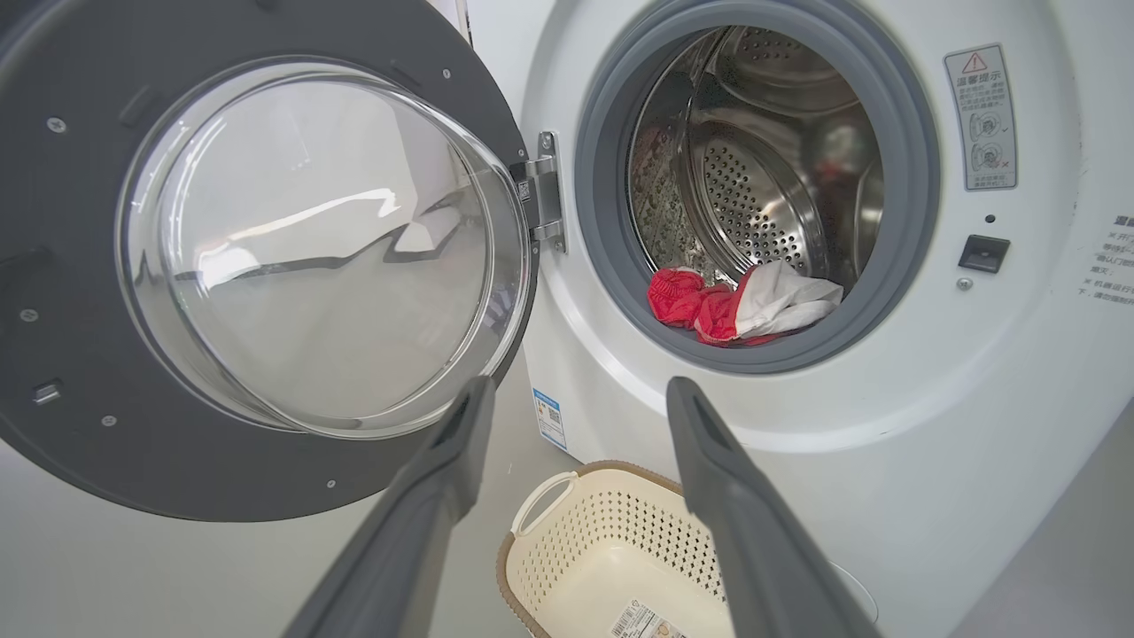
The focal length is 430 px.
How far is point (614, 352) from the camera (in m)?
0.561
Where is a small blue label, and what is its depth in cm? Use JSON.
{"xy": [551, 417], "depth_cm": 72.7}
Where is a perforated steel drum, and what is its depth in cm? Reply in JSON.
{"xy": [753, 176], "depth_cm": 69.7}
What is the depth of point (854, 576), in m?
0.406
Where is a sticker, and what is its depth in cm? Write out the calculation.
Pixel: (981, 116)
Edges: (972, 49), (996, 189)
Size in pixels = √((996 − 972)² + (189 − 49)²) = 142 px
Actual size ≈ 8.2 cm
Distance from the camera = focal length × actual size ÷ size in pixels = 430 × 8.2 ÷ 142 = 24.8 cm
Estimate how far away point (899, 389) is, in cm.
32.8
